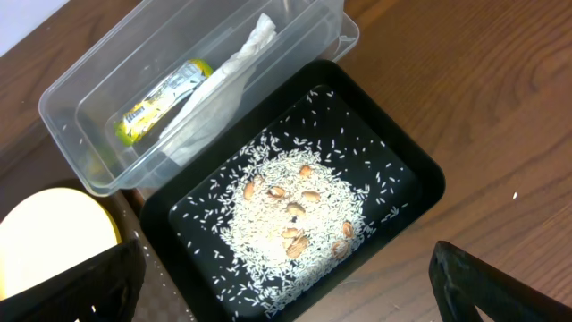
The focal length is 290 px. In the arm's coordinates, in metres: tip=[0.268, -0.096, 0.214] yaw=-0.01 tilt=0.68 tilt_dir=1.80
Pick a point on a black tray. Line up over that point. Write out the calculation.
Black tray: pixel (318, 97)
Spot straight below the gripper: (323, 239)
Error right in the image ~ -0.002 m
Error up in the image ~ 0.159 m
Image right, in the arm's axes = (cos(yaw), sin(yaw)) = (cos(-0.01), sin(-0.01)) = (1.000, -0.010)
Image up, in the arm's axes = (-sin(yaw), cos(yaw)) = (0.010, 1.000)
Move = error right * image right + error up * image up = -0.002 * (1.000, -0.010) + 0.159 * (0.010, 1.000) = (0.000, 0.159) m
New position = tip + move = (0.268, -0.096) + (0.000, 0.159) = (0.268, 0.063) m
Distance to move = sqrt(0.000**2 + 0.159**2) = 0.159 m
Lined up already (within 0.02 m)? 0.159 >= 0.02, so no
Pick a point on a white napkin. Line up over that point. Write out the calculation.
White napkin: pixel (203, 128)
Spot straight below the gripper: (323, 239)
Error right in the image ~ -0.118 m
Error up in the image ~ 0.112 m
Image right, in the arm's axes = (cos(yaw), sin(yaw)) = (cos(-0.01), sin(-0.01)) = (1.000, -0.010)
Image up, in the arm's axes = (-sin(yaw), cos(yaw)) = (0.010, 1.000)
Move = error right * image right + error up * image up = -0.118 * (1.000, -0.010) + 0.112 * (0.010, 1.000) = (-0.117, 0.113) m
New position = tip + move = (0.268, -0.096) + (-0.117, 0.113) = (0.151, 0.017) m
Distance to move = sqrt((-0.117)**2 + 0.113**2) = 0.163 m
Lined up already (within 0.02 m)? 0.163 >= 0.02, so no
